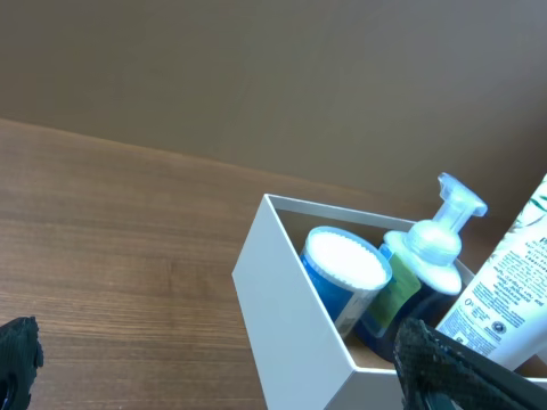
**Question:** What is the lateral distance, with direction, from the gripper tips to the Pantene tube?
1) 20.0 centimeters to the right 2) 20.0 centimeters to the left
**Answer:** 1

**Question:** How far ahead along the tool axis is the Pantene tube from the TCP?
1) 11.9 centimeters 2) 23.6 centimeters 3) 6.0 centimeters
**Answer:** 1

